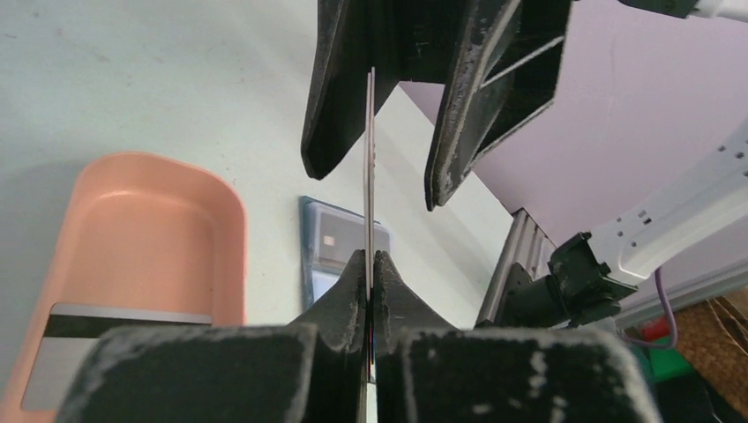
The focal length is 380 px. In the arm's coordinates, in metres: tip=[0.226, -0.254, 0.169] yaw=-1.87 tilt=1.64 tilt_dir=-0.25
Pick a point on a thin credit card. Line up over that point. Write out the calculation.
Thin credit card: at (78, 322)
Spot straight below the gripper: (219, 381)
Gap right in the picture ≈ -0.086 m
Gap up in the picture ≈ 0.013 m
Picture right, in the arm's axes = (cos(yaw), sin(yaw)) = (cos(-1.87), sin(-1.87)) = (-0.295, -0.956)
Picture up, in the arm's axes = (-sin(yaw), cos(yaw)) = (0.956, -0.295)
Move = gap right × picture right + gap up × picture up = -0.086 × (-0.295, -0.956) + 0.013 × (0.956, -0.295) = (0.038, 0.078) m
Goal = tip + move = (0.226, -0.254) + (0.038, 0.078) = (0.264, -0.176) m
Distance to move = √(0.038² + 0.078²) = 0.087 m
Lined up already (within 0.02 m)? 0.087 ≥ 0.02, so no
